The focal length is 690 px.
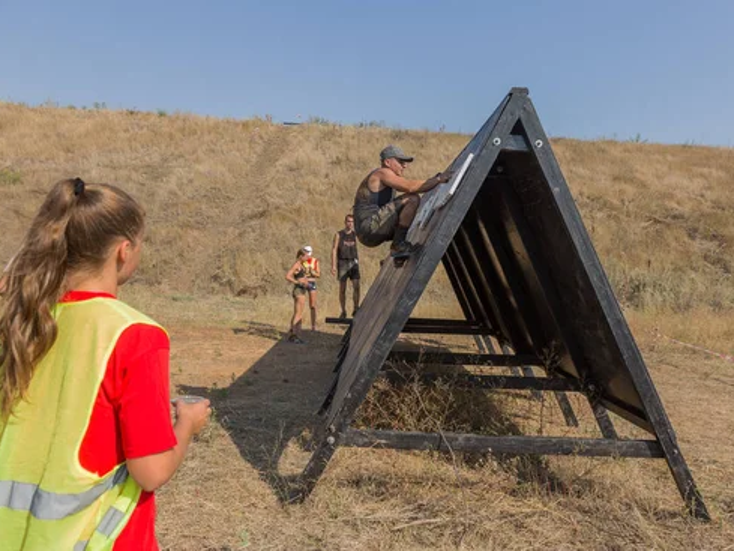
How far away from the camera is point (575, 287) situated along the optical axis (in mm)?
4287

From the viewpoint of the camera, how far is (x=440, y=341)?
40.9ft

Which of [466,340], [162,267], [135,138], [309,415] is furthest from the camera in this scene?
[135,138]

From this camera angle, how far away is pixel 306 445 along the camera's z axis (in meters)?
5.50

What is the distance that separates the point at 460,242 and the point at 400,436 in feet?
13.1

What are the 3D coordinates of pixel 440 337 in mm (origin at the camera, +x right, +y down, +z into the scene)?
(1397, 1168, 13123)

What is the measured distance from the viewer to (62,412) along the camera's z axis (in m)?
1.65

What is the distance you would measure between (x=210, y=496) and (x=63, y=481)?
2.97 meters

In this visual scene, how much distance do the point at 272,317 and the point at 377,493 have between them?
10325 mm

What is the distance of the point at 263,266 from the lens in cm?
2103

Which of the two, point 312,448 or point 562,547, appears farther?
point 312,448

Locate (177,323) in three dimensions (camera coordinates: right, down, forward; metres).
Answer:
(-3.51, 0.89, 12.99)

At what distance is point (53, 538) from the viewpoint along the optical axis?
166 centimetres

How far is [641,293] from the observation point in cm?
1729

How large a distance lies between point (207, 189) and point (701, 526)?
24995 mm

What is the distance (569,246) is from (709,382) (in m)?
6.14

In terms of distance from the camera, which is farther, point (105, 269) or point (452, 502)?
point (452, 502)

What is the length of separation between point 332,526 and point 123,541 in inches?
94.8

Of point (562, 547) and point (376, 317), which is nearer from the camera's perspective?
point (562, 547)

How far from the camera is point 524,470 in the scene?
192 inches

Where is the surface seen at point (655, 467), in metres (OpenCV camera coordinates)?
(2.17, 1.44, 5.16)

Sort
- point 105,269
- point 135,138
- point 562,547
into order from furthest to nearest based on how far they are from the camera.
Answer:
1. point 135,138
2. point 562,547
3. point 105,269

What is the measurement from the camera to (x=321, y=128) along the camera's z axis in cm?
3467
